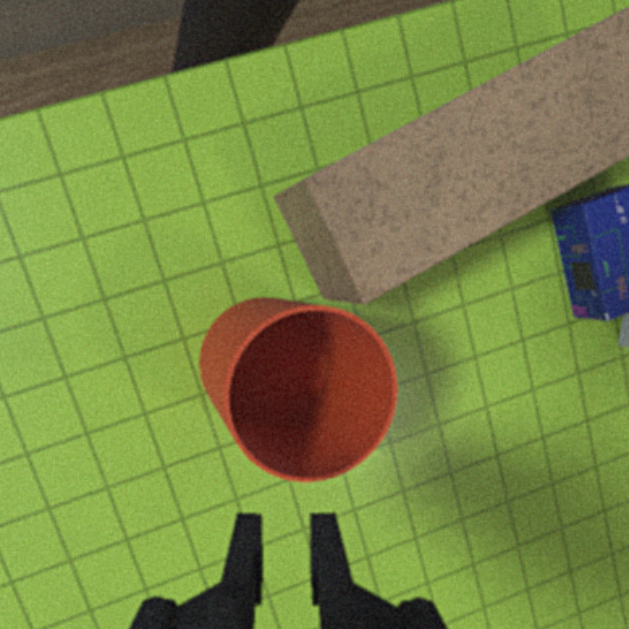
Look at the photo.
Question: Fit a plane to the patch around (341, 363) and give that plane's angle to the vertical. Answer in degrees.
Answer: 0

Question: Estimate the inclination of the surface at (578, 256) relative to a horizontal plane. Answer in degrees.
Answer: 90

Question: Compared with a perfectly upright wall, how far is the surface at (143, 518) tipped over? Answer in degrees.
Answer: 90

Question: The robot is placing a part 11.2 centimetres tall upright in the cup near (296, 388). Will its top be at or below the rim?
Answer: no

